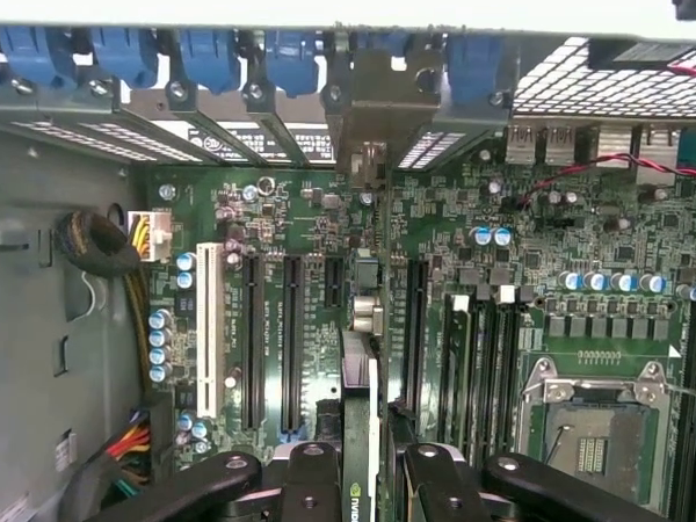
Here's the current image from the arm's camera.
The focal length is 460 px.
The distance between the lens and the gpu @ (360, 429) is 12.4 centimeters.
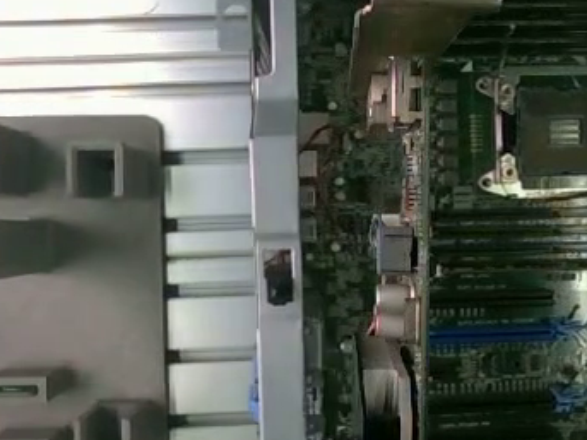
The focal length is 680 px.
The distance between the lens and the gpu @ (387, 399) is 14.0 centimeters.
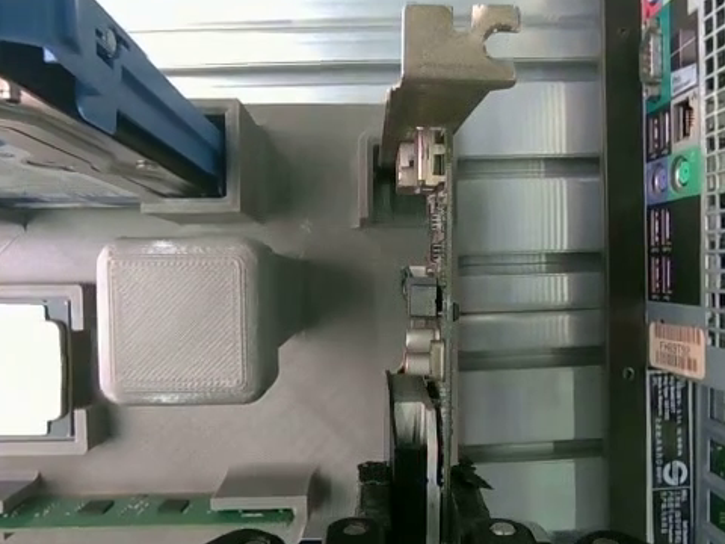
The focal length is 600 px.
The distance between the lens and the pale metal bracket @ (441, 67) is 11.0 centimeters.
